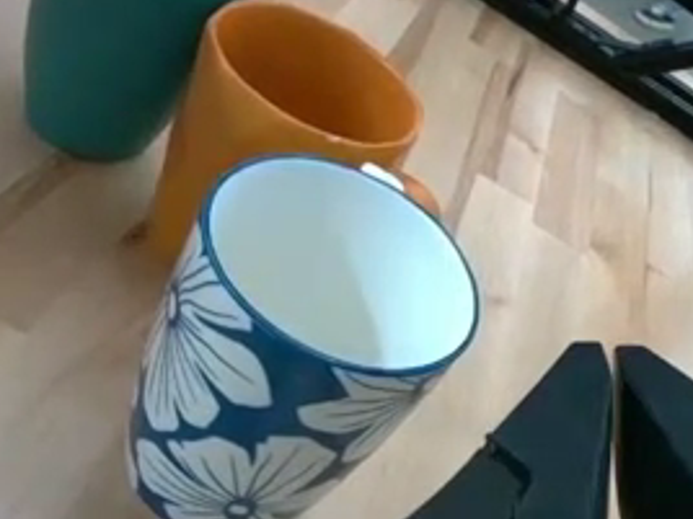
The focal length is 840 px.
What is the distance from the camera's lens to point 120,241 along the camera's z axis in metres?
0.332

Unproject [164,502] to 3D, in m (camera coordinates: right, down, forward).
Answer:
(-0.051, 0.071, 0.264)

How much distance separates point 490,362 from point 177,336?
21.2cm

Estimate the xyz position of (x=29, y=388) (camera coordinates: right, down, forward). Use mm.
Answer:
(-92, 39, 280)

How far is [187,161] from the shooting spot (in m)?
0.317

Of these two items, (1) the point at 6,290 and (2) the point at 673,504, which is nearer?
(2) the point at 673,504

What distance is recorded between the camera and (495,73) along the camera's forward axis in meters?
0.655

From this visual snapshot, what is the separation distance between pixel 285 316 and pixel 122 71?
0.155 metres

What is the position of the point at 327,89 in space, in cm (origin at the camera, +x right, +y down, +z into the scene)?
(-0.6, -6.9, 34.7)

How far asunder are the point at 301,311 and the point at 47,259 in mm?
125

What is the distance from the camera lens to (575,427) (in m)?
0.077

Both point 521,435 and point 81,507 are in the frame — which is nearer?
point 521,435

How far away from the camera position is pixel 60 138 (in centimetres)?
35.6

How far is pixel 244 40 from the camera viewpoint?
0.324 meters

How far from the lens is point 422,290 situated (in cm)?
24.0

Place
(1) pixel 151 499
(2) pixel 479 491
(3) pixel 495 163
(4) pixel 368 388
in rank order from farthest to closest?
(3) pixel 495 163, (1) pixel 151 499, (4) pixel 368 388, (2) pixel 479 491

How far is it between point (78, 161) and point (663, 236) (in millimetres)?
410

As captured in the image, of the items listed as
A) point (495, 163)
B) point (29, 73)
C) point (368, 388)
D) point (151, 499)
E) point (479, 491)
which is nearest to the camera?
point (479, 491)

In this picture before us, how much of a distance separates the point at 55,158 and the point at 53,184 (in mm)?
18

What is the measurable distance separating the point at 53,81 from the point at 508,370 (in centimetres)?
23.4

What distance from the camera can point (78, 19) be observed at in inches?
12.55

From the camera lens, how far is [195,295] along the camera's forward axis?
0.222 m

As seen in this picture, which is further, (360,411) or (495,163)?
(495,163)
